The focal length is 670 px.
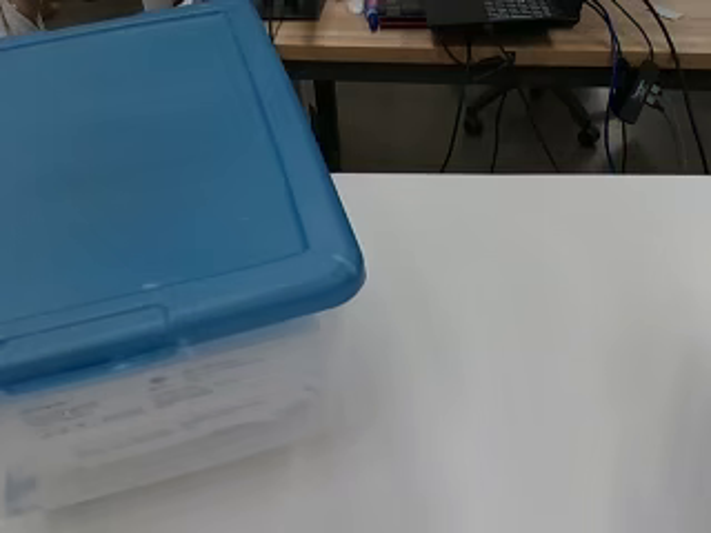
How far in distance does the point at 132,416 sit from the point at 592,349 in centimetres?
36.9

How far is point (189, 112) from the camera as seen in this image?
46.6 centimetres

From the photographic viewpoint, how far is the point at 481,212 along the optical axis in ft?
2.284

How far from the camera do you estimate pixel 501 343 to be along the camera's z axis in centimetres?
57.8

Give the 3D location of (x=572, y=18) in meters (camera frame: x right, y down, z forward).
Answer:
(0.336, -0.391, 1.071)

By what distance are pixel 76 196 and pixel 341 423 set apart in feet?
0.840

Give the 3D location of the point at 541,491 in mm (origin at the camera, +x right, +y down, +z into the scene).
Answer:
(131, 162, 487)

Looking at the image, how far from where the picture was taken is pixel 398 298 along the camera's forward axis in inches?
24.27

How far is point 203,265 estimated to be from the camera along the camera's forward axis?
1.228 feet

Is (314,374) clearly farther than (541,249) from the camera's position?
No

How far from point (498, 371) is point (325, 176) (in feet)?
0.785

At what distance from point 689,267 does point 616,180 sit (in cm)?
13.1

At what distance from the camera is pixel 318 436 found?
20.55 inches

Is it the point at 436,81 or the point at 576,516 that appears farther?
the point at 436,81

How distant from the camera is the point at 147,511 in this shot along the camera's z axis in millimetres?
487

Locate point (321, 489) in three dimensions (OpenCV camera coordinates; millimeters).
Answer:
(-27, 163, 492)

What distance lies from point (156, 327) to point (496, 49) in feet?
2.970

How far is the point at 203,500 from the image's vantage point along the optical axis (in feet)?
1.608

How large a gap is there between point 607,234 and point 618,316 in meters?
0.105

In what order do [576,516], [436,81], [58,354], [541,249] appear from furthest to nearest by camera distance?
1. [436,81]
2. [541,249]
3. [576,516]
4. [58,354]

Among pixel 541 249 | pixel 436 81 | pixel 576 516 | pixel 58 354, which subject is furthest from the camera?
pixel 436 81

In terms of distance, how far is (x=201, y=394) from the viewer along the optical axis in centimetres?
42.6
